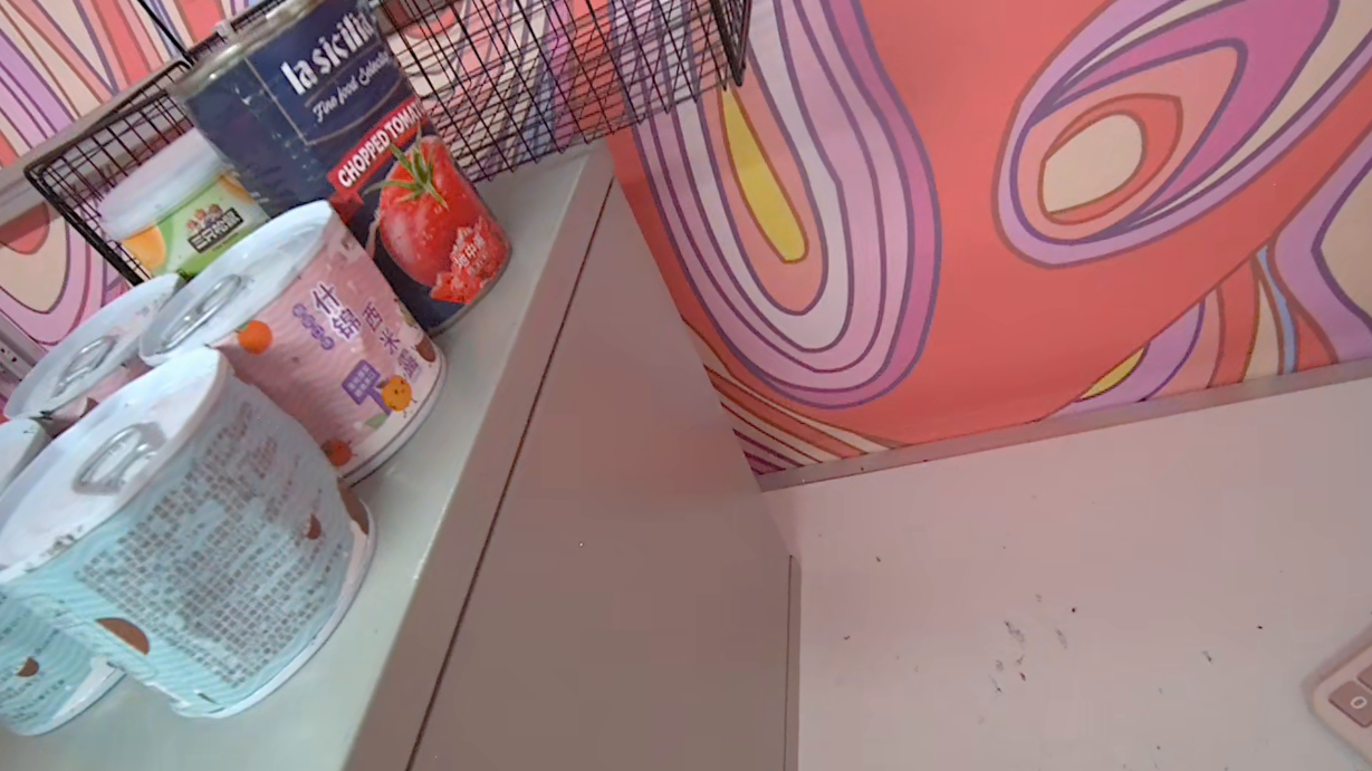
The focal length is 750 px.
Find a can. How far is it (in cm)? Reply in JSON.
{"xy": [183, 536], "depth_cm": 17.7}
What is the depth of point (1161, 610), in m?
0.459
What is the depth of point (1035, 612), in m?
0.490
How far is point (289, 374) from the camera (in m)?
0.230
